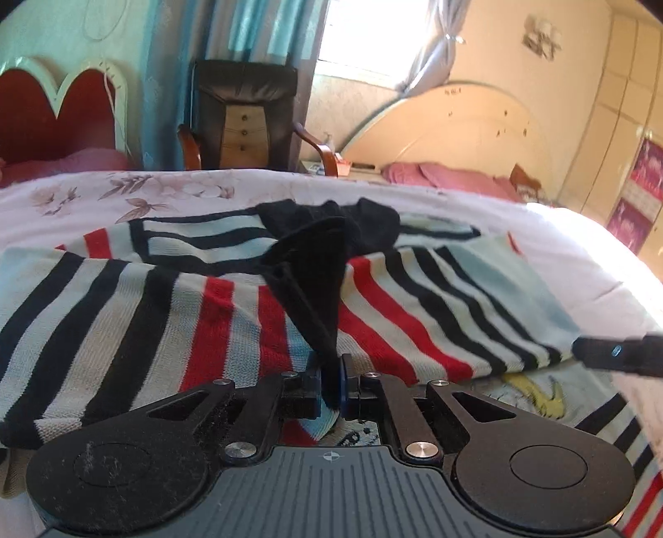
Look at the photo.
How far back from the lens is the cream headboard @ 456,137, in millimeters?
Close to 1619 millimeters.
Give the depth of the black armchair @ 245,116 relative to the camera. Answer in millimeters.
Looks like 1071 millimeters.
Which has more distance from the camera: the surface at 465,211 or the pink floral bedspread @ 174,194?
The surface at 465,211 sits farther back.
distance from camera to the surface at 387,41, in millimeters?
I'd estimate 1225 millimeters.
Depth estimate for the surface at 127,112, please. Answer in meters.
Estimated at 1.027 meters.
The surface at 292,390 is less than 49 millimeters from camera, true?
No
